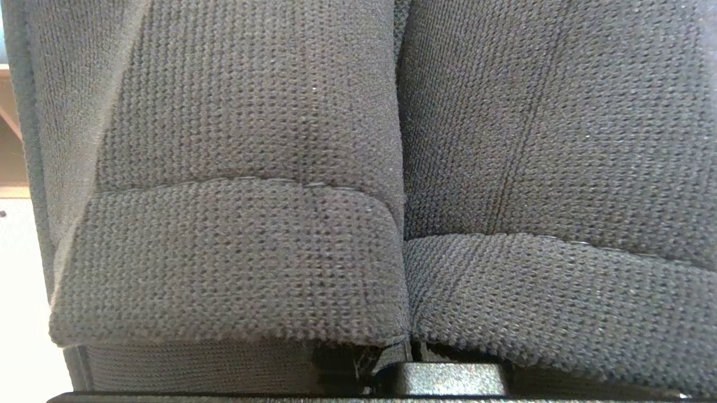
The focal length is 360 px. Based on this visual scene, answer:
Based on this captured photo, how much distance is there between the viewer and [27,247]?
3.285ft

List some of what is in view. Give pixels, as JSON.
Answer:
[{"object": "slippers", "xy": [358, 168]}]
